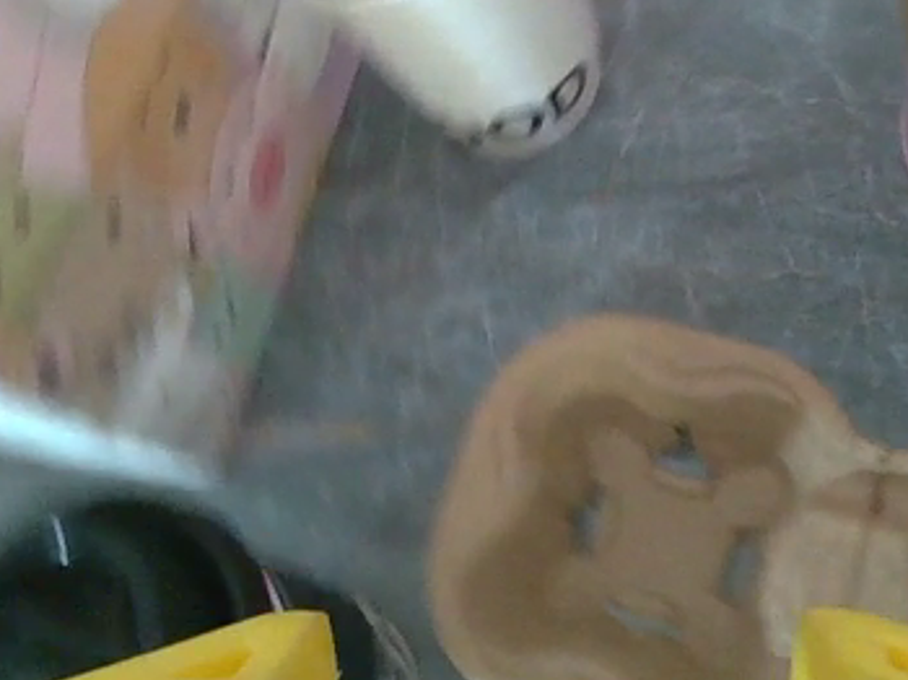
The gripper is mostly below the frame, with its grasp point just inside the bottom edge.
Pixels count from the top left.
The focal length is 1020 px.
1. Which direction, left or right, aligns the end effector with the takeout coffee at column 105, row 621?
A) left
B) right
A
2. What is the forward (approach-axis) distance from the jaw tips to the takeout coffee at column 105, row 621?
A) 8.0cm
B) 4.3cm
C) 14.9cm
A
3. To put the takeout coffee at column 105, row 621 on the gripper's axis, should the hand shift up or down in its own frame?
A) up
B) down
B
